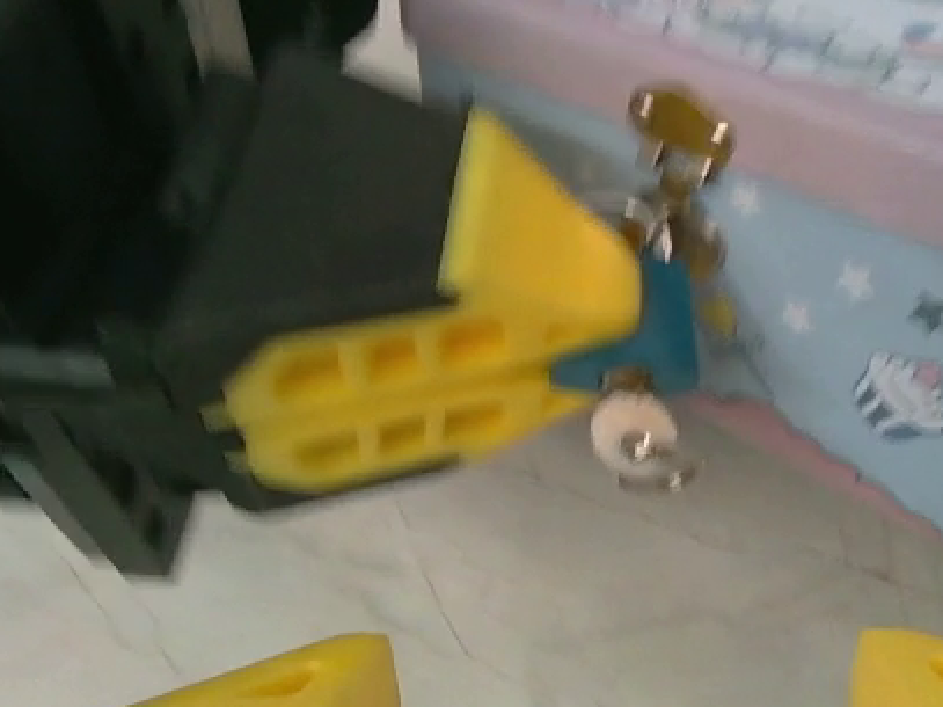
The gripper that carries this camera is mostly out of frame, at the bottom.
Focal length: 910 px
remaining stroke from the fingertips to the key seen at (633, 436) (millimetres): 56
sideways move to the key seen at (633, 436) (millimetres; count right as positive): +3
